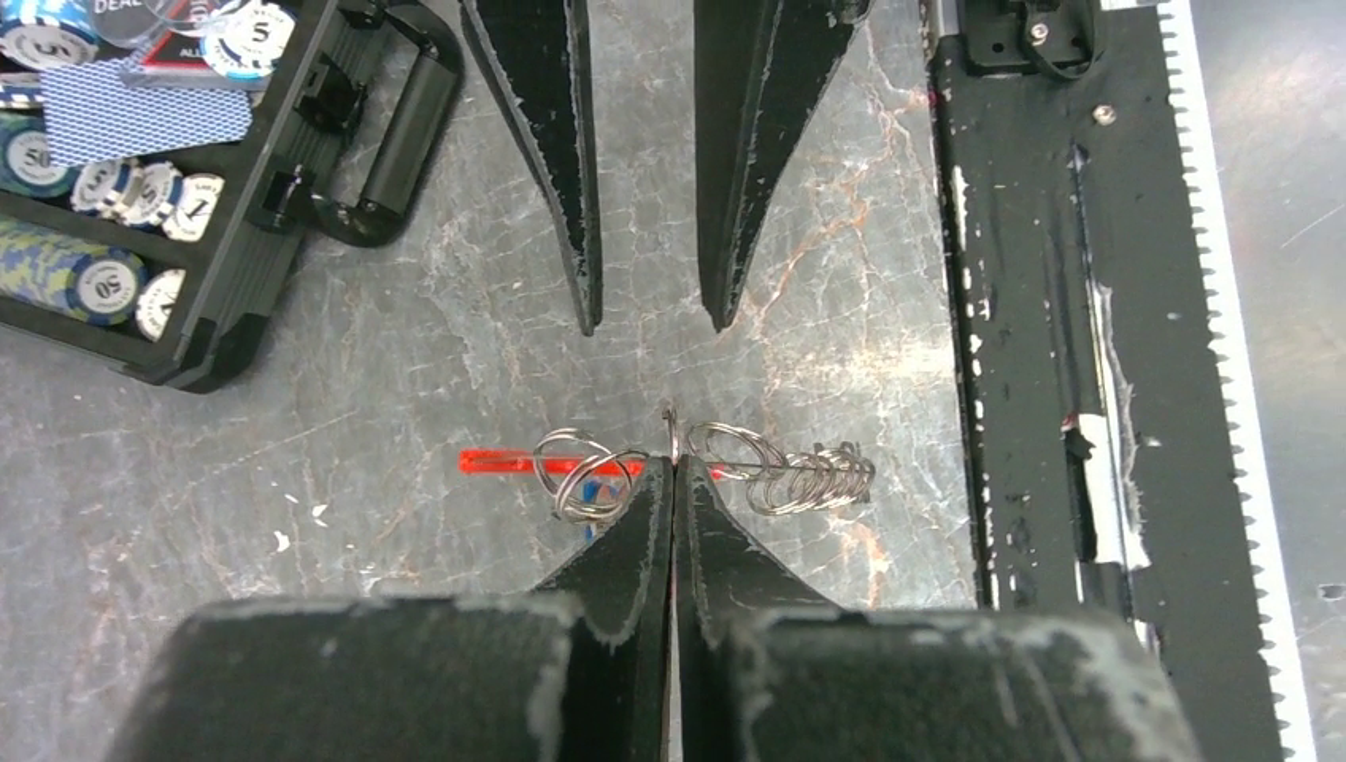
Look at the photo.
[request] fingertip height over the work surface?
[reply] 194 millimeters.
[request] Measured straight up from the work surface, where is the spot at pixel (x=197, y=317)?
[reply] 58 millimeters.
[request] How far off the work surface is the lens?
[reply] 343 millimeters.
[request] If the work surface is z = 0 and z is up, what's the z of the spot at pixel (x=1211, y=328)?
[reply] 0 millimeters.
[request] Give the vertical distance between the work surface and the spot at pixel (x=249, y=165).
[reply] 60 millimeters.
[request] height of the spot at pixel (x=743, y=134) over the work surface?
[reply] 227 millimeters.
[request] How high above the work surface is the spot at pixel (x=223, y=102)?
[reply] 52 millimeters.
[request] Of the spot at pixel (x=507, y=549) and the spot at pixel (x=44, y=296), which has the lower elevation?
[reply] The spot at pixel (x=507, y=549).
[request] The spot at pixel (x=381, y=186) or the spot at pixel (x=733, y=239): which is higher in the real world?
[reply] The spot at pixel (x=733, y=239).
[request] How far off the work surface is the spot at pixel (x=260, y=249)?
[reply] 41 millimeters.
